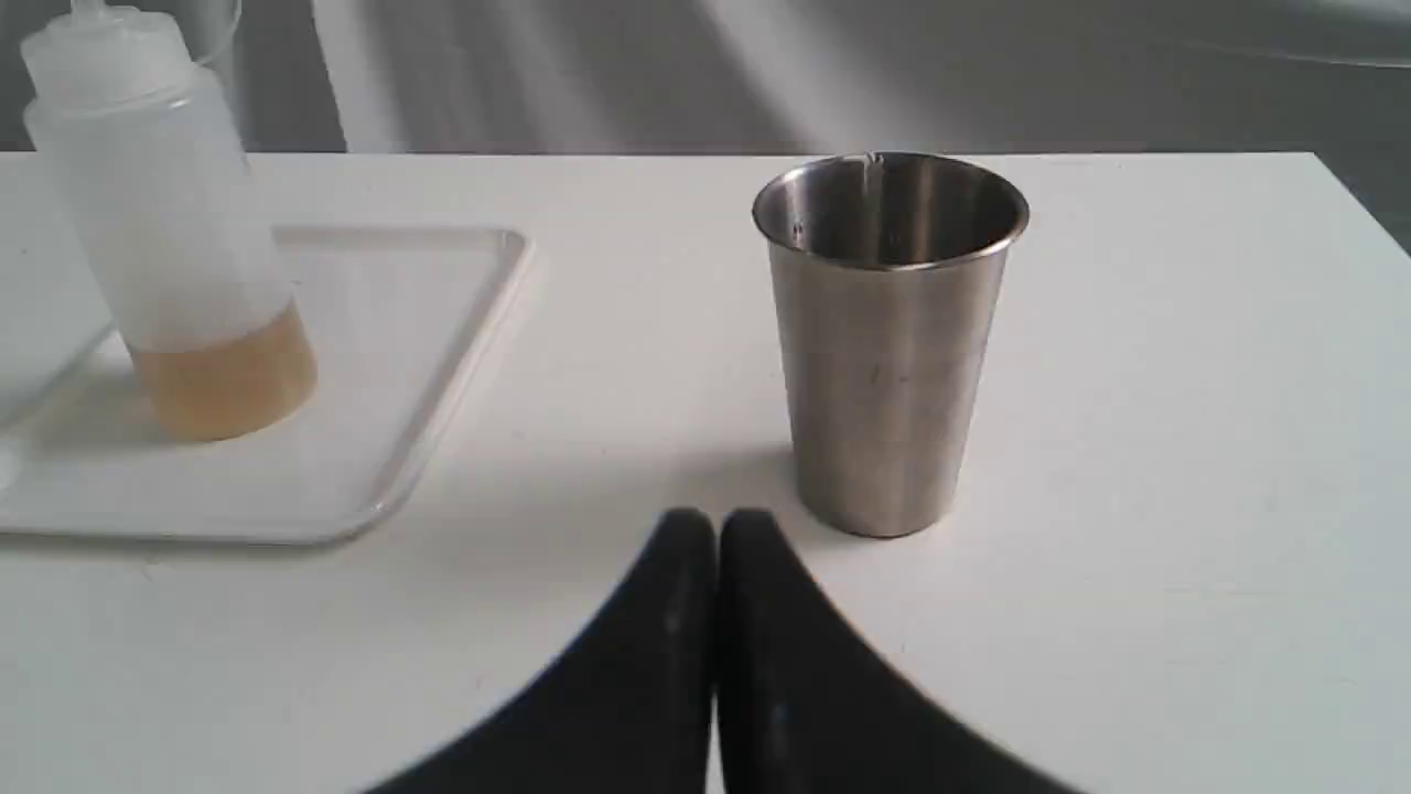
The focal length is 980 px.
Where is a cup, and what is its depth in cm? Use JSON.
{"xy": [887, 353], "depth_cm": 31.3}
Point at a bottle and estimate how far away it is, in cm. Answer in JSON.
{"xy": [178, 233], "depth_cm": 40.2}
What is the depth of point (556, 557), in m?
0.377
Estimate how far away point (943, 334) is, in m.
0.309
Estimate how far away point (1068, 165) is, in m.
0.662
